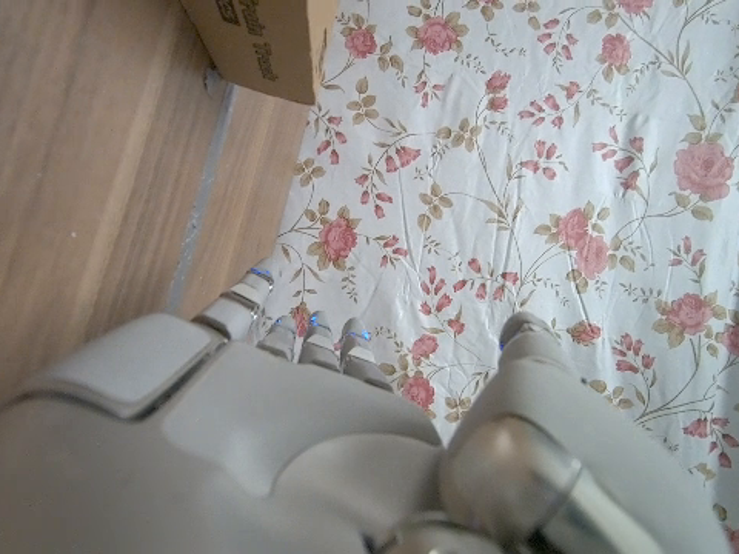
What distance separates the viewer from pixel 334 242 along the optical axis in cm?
51.7

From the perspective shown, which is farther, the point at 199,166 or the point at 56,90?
the point at 199,166

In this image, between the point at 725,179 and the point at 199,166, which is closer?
the point at 199,166

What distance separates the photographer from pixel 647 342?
0.549 meters

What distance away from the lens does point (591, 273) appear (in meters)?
0.551

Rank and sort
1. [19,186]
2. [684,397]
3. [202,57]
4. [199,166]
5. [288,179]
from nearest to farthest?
[19,186], [202,57], [199,166], [288,179], [684,397]

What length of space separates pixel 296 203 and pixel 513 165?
1.109 feet

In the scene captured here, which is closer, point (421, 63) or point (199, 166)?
point (199, 166)

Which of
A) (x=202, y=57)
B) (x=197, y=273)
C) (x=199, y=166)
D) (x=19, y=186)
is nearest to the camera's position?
(x=19, y=186)

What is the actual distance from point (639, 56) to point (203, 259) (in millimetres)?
704

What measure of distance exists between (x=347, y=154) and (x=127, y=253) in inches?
16.23

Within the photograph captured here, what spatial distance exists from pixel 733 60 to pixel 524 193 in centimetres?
36.9

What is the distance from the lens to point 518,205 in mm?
549

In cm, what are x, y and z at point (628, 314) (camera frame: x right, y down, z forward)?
(39.1, 5.4, 55.1)

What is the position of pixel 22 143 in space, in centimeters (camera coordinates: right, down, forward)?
(-10.8, -3.8, 9.9)

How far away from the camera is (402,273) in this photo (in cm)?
52.5

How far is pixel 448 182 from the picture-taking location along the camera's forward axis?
1.778 ft

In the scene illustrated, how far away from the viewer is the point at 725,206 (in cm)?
56.0

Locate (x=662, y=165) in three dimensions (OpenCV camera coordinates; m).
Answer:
(0.446, -0.157, 0.567)

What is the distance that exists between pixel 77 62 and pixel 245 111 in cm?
16.9

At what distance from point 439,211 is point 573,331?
264mm

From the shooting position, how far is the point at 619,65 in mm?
577

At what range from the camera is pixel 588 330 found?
21.47 inches
